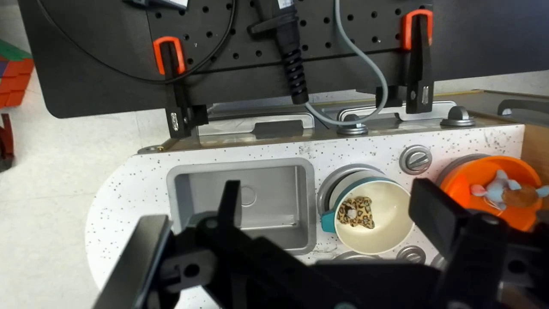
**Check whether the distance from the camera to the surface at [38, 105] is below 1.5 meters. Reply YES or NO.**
YES

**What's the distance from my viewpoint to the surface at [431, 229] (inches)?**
5.6 inches

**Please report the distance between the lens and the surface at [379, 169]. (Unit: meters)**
0.543 meters

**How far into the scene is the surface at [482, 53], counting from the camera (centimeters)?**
38.5 centimeters

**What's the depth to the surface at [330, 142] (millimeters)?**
530 millimeters

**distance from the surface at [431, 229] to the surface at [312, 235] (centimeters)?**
44.6 centimeters

